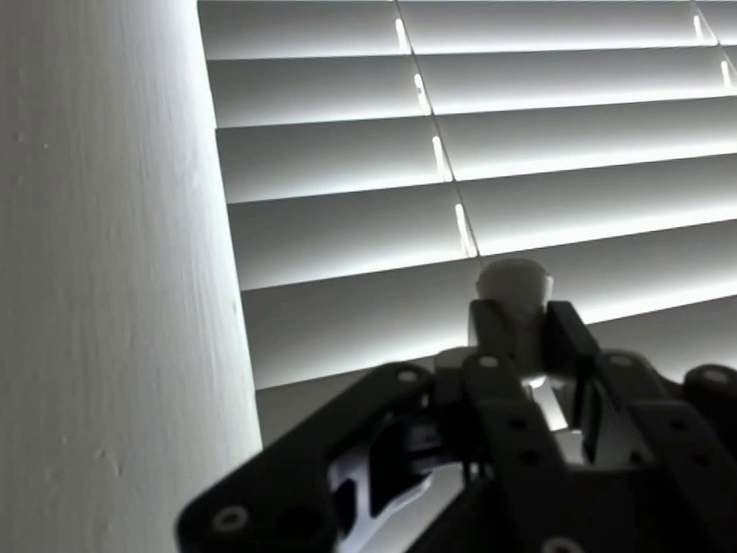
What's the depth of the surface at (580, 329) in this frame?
About 5.5 in.
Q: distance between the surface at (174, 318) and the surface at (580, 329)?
About 8.1 in.
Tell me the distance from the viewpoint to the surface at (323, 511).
About 3.4 in.
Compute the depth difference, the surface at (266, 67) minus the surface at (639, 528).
About 8.8 in.
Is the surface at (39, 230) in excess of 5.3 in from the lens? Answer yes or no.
Yes.
